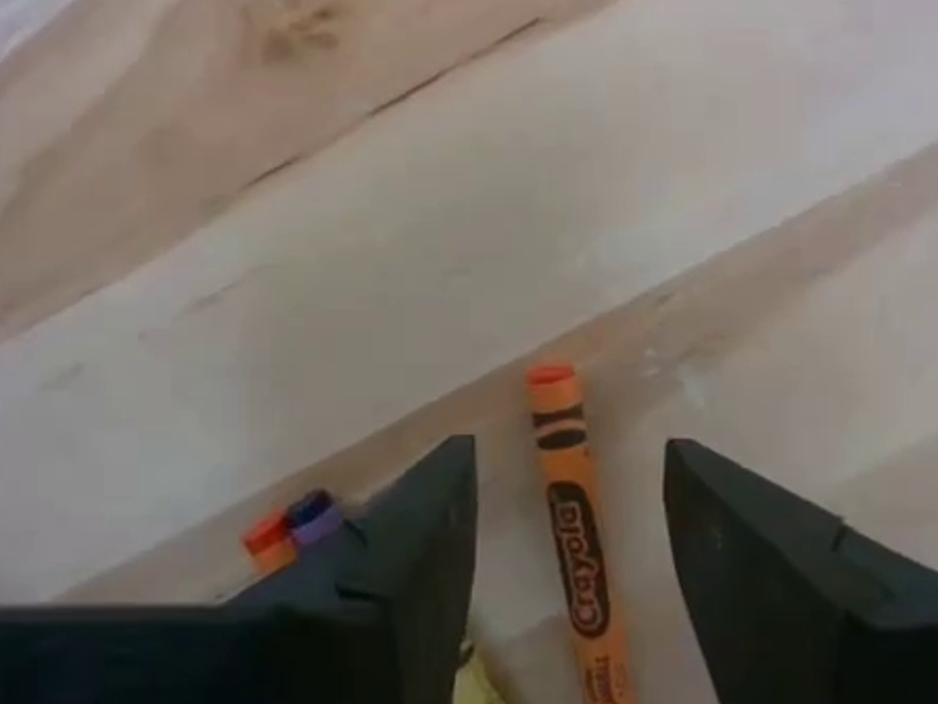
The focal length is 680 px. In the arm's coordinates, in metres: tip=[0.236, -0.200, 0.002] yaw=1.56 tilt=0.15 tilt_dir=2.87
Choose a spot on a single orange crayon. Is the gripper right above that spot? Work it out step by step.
Single orange crayon: at (573, 558)
Spot straight below the gripper: (572, 461)
Gap right in the picture ≈ 0.000 m
Gap up in the picture ≈ -0.017 m
Picture right, in the arm's axes = (cos(yaw), sin(yaw)) = (cos(1.56), sin(1.56)) = (0.011, 1.000)
Picture up, in the arm's axes = (-sin(yaw), cos(yaw)) = (-1.000, 0.011)
Move = gap right × picture right + gap up × picture up = 0.000 × (0.011, 1.000) + (-0.017) × (-1.000, 0.011) = (0.017, 0.000) m
New position = tip + move = (0.236, -0.200) + (0.017, 0.000) = (0.253, -0.200) m
Distance to move = √(0.017² + 0.000²) = 0.017 m
Lined up (within 0.02 m)? 0.017 < 0.02, so yes
